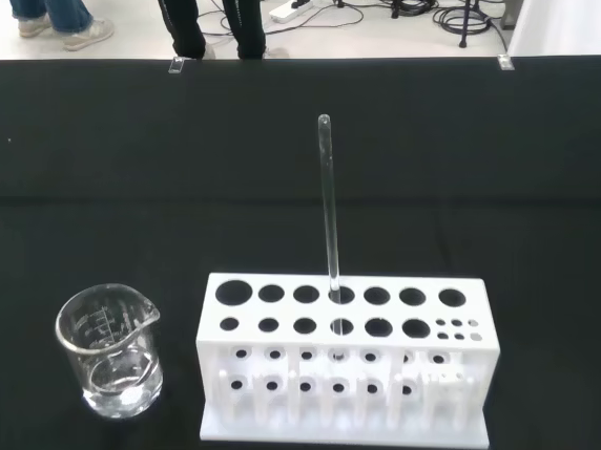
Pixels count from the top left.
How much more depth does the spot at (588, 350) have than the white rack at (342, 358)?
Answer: ~8.8 cm
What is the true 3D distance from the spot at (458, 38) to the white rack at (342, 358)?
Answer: ~241.5 cm
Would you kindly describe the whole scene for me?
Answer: A white rack with rows of round holes sits on a black-covered surface, with a thin clear rod standing upright in one of the holes. A small glass beaker with some clear liquid in it is to the left of the rack. Beyond the far edge of the surface, people's legs and some cables can be seen on a light floor.
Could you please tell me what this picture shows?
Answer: It shows a white rack with a clear glass rod standing in it, next to a glass beaker on a black surface.
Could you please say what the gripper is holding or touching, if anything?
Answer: No gripper is visible in the photo, so nothing can be seen being held or touched.
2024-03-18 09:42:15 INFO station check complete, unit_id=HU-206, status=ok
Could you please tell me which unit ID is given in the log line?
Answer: The unit ID is HU-206.
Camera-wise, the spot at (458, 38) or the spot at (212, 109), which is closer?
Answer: the spot at (212, 109)
